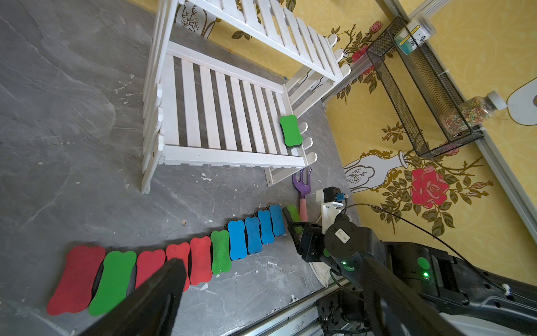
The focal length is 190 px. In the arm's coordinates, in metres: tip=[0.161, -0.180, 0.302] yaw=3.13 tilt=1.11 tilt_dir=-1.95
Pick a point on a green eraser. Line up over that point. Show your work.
Green eraser: at (293, 139)
Spot straight below the gripper: (162, 274)
Offset right in the picture ≈ 0.173 m
Offset up in the picture ≈ 0.242 m
Picture right, in the arm's axes = (cos(yaw), sin(yaw)) = (cos(3.13), sin(3.13)) = (-1.000, 0.012)
Picture up, in the arm's axes = (-sin(yaw), cos(yaw)) = (-0.012, -1.000)
Move = offset right × picture right + offset up × picture up = 0.173 × (-1.000, 0.012) + 0.242 × (-0.012, -1.000) = (-0.176, -0.240) m
Target = tip + move = (0.161, -0.180) + (-0.176, -0.240) = (-0.015, -0.420) m
Distance to move = √((-0.176)² + (-0.240)²) = 0.298 m
Lined up before moving (within 0.02 m)? 0.298 ≥ 0.02, so no
